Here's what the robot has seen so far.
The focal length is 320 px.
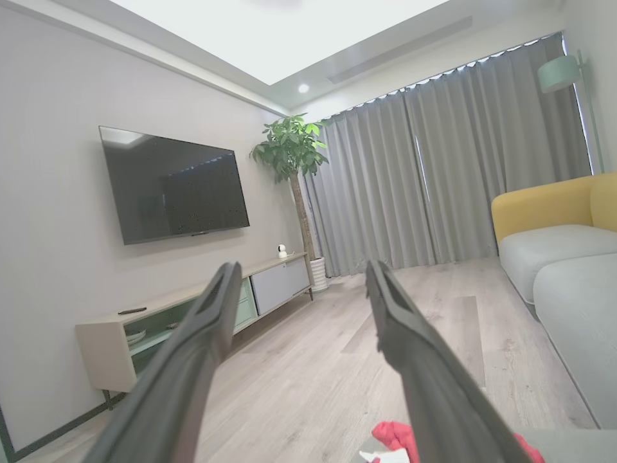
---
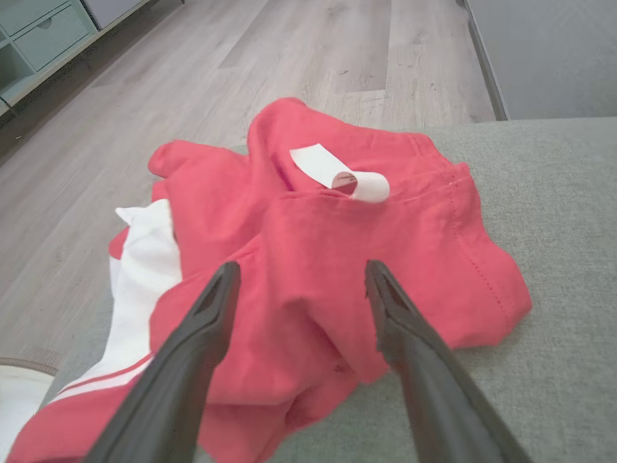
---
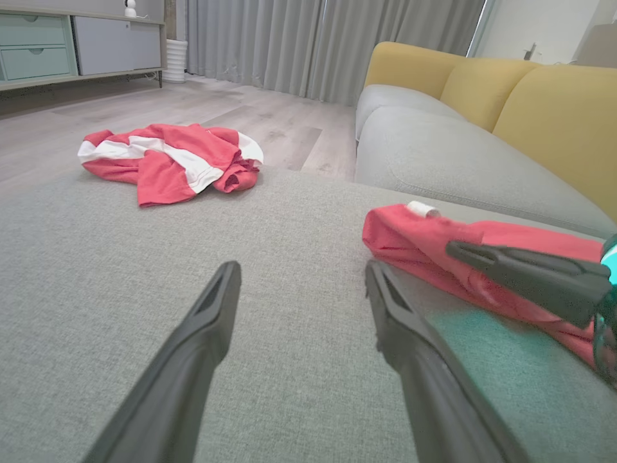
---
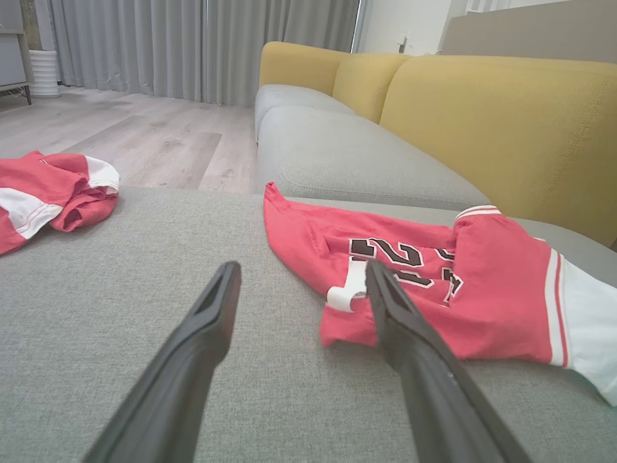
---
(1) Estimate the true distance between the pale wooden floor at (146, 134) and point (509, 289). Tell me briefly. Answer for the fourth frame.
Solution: Roughly 2.21 meters.
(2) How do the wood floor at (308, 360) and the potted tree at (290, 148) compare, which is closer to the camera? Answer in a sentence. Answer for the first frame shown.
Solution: The wood floor is the nearer one.
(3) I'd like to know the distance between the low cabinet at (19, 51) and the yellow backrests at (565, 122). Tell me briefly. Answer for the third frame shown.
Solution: Roughly 2.37 meters.
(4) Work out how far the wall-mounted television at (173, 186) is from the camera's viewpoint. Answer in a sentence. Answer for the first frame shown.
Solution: The wall-mounted television at (173, 186) sits about 2.22 meters away.
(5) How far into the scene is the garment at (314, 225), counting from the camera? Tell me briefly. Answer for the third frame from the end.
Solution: About 0.12 meters from the camera.
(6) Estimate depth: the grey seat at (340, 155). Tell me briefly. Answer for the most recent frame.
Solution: About 0.80 meters.
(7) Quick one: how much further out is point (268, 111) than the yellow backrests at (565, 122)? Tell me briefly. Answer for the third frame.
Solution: Roughly 1.58 meters.
